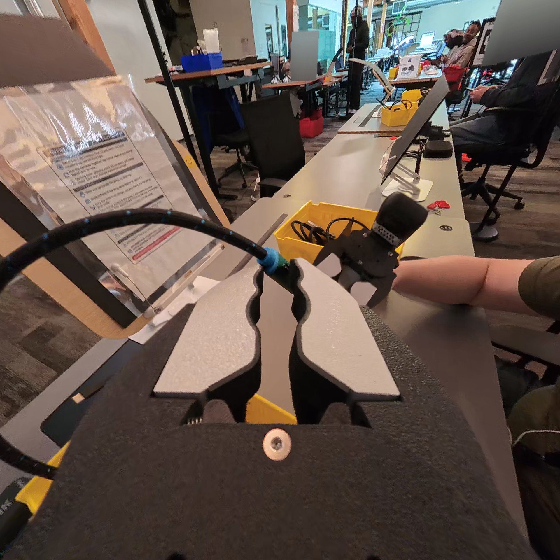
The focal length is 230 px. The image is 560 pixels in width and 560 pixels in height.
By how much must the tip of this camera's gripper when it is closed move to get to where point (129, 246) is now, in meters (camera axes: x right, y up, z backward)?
(-0.241, 0.045, -0.234)

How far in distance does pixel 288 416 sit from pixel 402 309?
0.358 m

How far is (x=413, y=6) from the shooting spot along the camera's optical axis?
4981 mm

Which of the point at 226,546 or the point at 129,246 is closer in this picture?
the point at 226,546

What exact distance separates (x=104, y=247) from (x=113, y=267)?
31mm

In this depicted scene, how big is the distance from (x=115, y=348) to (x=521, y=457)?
78.6 centimetres

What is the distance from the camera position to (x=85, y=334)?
1489 millimetres

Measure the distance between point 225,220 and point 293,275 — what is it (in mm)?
464

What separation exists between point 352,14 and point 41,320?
21.259 feet

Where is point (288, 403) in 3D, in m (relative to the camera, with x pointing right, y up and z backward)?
(0.014, -0.210, -0.398)

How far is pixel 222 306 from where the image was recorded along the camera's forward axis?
3.65 inches

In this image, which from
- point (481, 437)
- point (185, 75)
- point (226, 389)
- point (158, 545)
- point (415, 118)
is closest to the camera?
point (158, 545)

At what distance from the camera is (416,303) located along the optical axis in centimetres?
52.9

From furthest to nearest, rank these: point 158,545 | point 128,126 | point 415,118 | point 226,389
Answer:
1. point 415,118
2. point 128,126
3. point 226,389
4. point 158,545

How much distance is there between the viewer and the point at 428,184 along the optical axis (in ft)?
3.382

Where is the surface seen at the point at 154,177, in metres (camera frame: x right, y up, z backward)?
(-0.221, 0.181, -0.414)

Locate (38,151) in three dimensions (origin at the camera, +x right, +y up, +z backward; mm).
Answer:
(-300, 160, -292)

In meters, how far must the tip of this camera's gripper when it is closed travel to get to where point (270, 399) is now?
0.339

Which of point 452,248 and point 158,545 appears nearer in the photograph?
point 158,545

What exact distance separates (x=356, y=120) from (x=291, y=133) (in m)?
0.830

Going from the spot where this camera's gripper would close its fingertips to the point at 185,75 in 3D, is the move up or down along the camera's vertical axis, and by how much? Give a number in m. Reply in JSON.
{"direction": "up", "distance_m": 1.725}

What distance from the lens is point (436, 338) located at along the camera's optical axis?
46.1cm

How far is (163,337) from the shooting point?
0.258 ft

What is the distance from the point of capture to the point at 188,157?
47.8cm

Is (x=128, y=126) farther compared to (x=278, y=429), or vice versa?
(x=128, y=126)

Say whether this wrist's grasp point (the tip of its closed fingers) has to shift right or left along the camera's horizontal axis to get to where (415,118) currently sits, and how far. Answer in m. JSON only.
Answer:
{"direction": "right", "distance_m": 0.521}

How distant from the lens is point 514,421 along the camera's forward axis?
43.8 cm
